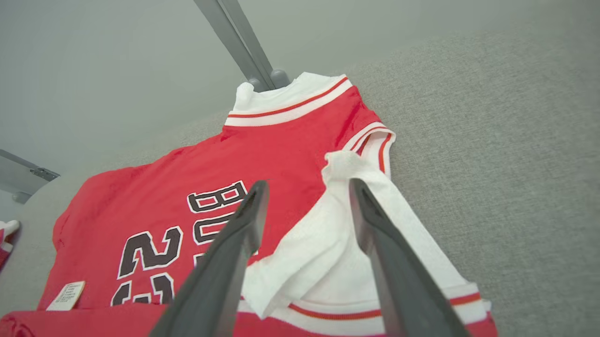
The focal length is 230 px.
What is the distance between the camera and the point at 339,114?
It's 22.9 centimeters away.
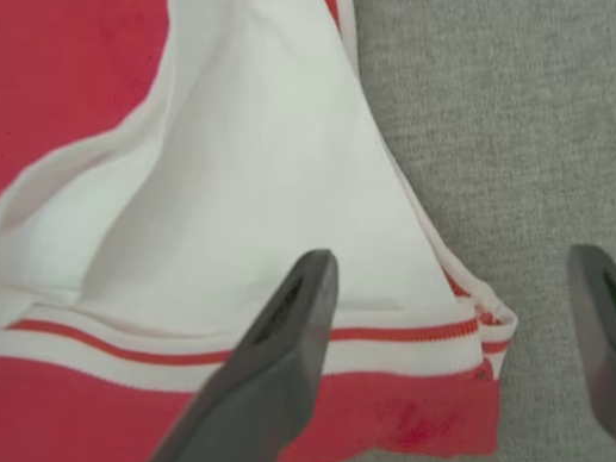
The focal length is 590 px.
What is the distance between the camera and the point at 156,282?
It's 16.8 centimeters away.
